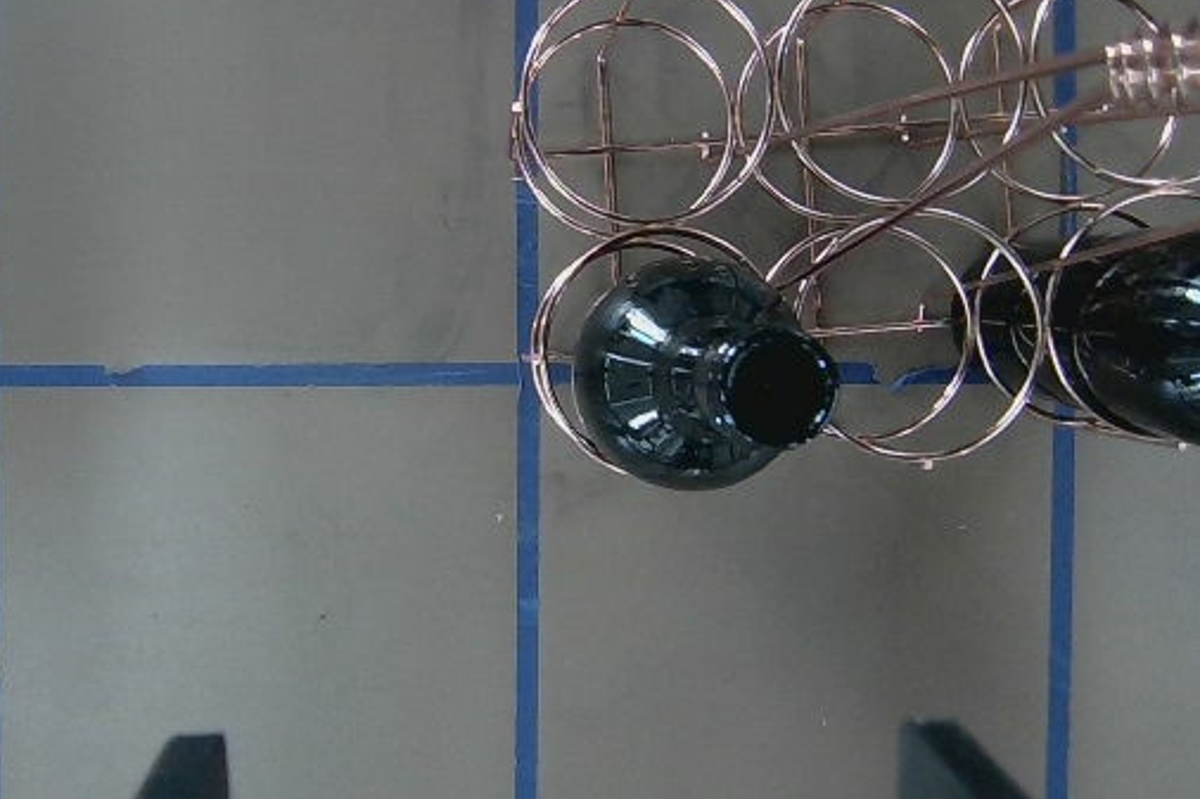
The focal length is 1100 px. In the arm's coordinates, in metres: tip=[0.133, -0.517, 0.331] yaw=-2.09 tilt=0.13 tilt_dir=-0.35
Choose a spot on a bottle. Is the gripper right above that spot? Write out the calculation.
Bottle: pixel (703, 380)
Spot straight below the gripper: (521, 498)
Error right in the picture ≈ 0.040 m
Error up in the picture ≈ 0.054 m
Picture right, in the arm's axes = (cos(yaw), sin(yaw)) = (cos(-2.09), sin(-2.09)) = (-0.496, -0.868)
Picture up, in the arm's axes = (-sin(yaw), cos(yaw)) = (0.868, -0.496)
Move = error right · picture right + error up · picture up = 0.040 · (-0.496, -0.868) + 0.054 · (0.868, -0.496) = (0.027, -0.062) m
New position = tip + move = (0.133, -0.517) + (0.027, -0.062) = (0.160, -0.579) m
Distance to move = √(0.027² + (-0.062)²) = 0.068 m
Lined up (within 0.02 m)? 0.068 ≥ 0.02, so no
